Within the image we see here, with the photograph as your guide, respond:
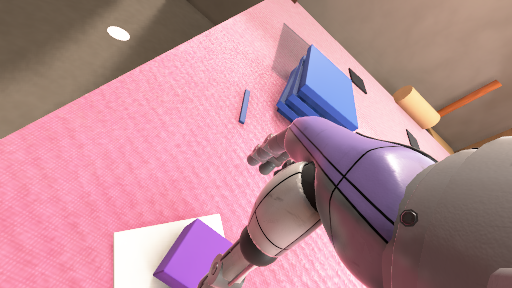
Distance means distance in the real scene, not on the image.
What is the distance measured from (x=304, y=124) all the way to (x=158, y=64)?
0.442 m

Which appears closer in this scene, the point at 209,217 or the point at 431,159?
the point at 431,159

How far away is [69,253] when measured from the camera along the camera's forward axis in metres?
0.233

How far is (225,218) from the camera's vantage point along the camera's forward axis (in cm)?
36.1

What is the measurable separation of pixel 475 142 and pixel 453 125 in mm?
336

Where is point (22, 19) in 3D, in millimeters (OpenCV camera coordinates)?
(-1239, -661, 1115)

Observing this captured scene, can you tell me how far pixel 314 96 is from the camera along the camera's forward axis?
545 mm

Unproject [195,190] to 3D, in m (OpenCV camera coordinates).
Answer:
(-0.102, 0.079, 0.356)

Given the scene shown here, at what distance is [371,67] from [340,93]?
1.819 metres

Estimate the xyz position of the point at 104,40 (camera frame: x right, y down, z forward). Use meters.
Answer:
(-0.971, -0.663, 1.346)

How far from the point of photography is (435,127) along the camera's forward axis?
2.286m

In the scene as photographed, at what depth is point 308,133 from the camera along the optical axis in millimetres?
108

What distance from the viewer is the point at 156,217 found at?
30.1 centimetres

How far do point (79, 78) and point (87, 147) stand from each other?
3.771 feet

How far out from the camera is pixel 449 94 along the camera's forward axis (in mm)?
2049

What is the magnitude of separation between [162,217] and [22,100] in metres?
1.135

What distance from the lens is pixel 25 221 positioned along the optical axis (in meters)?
0.227

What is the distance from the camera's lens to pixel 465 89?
198.5cm

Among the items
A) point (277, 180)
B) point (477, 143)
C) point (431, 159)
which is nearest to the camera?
point (431, 159)

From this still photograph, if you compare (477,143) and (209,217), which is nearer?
(209,217)

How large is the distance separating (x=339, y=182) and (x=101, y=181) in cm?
32.3

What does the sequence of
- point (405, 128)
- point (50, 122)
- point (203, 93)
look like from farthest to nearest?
point (405, 128), point (203, 93), point (50, 122)

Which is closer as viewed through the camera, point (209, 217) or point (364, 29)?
point (209, 217)
